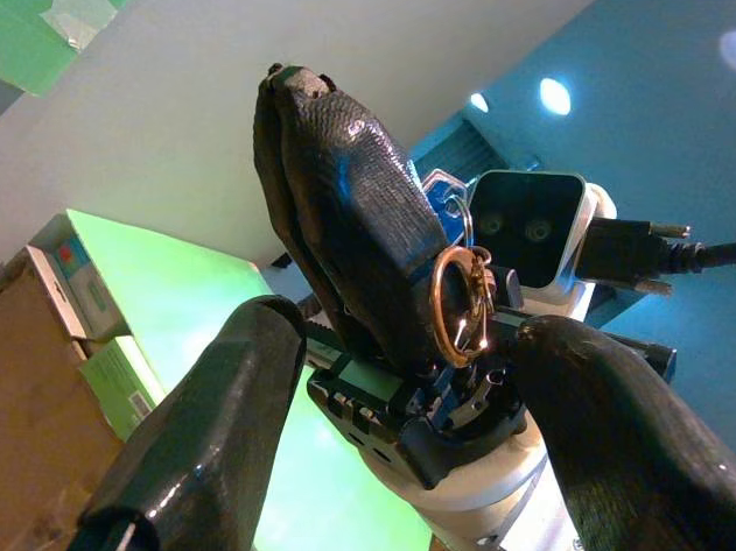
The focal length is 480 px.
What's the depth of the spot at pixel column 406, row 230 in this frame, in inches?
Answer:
around 3.6 in
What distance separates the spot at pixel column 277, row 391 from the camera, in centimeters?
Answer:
around 8.4 cm
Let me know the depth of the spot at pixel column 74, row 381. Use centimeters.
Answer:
around 51.0 cm
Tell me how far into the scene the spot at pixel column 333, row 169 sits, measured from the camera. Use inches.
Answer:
around 3.2 in
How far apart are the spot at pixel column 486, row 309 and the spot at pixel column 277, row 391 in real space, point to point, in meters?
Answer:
around 0.054 m
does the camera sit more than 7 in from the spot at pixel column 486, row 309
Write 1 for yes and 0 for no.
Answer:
0
